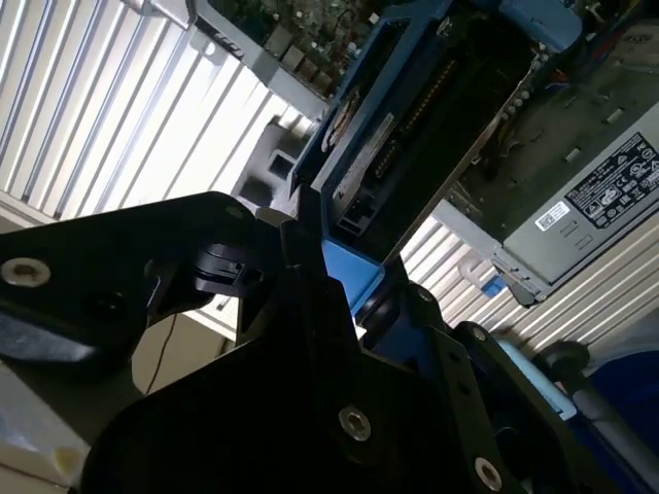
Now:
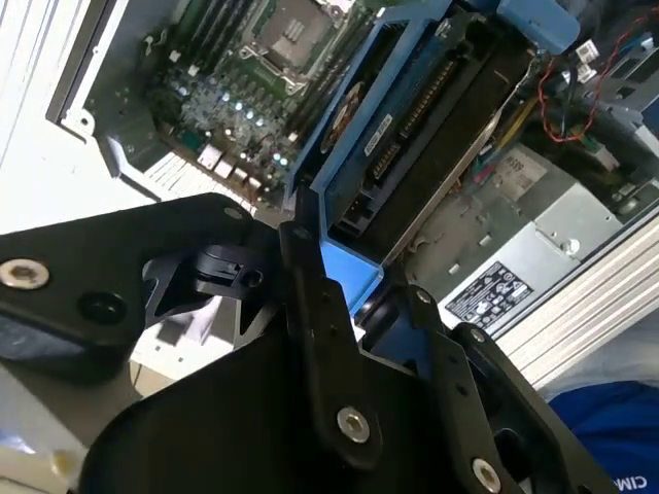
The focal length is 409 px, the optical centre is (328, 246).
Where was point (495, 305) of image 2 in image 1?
[625, 193]
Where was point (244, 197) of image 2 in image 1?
[315, 91]
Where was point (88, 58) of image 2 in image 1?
out of view
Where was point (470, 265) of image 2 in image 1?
[594, 146]
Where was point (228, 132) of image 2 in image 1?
[299, 14]
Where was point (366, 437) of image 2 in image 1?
on the gripper
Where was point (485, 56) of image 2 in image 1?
moved
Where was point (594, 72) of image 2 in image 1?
out of view
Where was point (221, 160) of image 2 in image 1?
[292, 45]
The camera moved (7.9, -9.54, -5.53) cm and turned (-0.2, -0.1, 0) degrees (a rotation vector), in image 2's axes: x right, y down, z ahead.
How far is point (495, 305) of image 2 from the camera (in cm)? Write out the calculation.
Same point in image 1: (625, 193)
Lens distortion: small
Without the rotation = (625, 193) rotated by (0.2, 0.1, 0) degrees = (626, 191)
Disparity in x = 626 - 495 = 131 px
Pixels from centre = 626 - 328 = 298 px
Depth = (focal length * move right - pixels from centre * move ahead) / disparity = (409 * 7.9 - 298 * (-5.53)) / 131 = (3231.1 - (-1647.94)) / 131 = 4879.04 / 131 = 37.2 cm
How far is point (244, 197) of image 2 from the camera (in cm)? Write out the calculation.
Same point in image 1: (315, 91)
Lens distortion: small
Without the rotation = (315, 91) rotated by (0.2, 0.1, 0) degrees = (316, 89)
Disparity in y = 89 - 197 = -108 px
Pixels from centre = 89 - 246 = -157 px
Depth = (focal length * move down - pixels from centre * move ahead) / disparity = (409 * (-9.54) - (-157) * (-5.53)) / (-108) = (-3901.86 - 868.21) / (-108) = -4770.07 / (-108) = 44.2 cm
